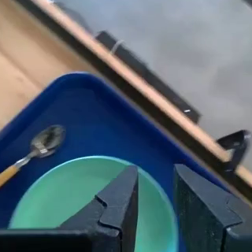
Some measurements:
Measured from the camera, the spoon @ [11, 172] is 42.1 centimetres away.
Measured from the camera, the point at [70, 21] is 50.3 centimetres away.
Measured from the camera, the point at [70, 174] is 41.5 centimetres away.
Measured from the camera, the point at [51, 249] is 3.5 centimetres away.
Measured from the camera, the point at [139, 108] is 47.4 centimetres away.
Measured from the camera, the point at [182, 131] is 46.3 centimetres away.
